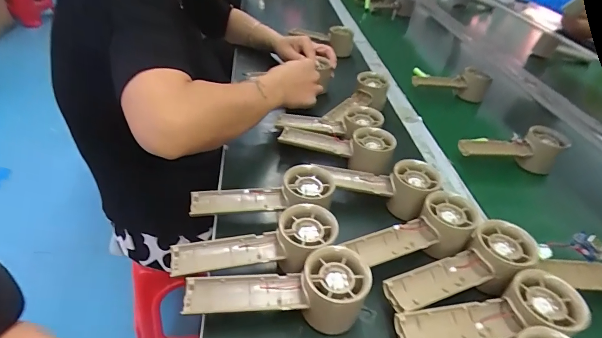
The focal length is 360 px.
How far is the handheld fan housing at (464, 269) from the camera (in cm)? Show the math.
Edge pixels: (398, 312), (530, 234)
Real size ≈ 14.4 cm
Size in pixels = √((530 − 398)² + (312 − 234)²) = 153 px
Depth = focal length × real size ÷ size in pixels = 360 × 14.4 ÷ 153 = 33.9 cm
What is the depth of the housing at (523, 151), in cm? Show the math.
Edge pixels: (459, 140), (553, 164)
Real size ≈ 15.1 cm
Size in pixels = √((553 − 459)² + (164 − 140)²) = 97 px
Depth = focal length × real size ÷ size in pixels = 360 × 15.1 ÷ 97 = 56.0 cm
